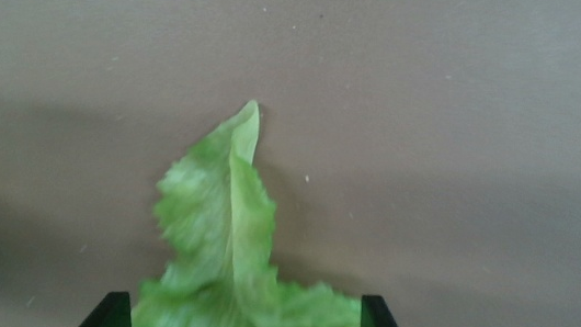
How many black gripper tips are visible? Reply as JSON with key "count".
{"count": 2}
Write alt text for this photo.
A frilly green lettuce leaf lies on a plain brownish surface near two black gripper tips.
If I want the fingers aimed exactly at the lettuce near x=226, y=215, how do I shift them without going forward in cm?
left by 1.2 centimeters / up by 2.8 centimeters
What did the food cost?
Can't tell from the photo.
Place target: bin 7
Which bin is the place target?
The place target is bin 7.
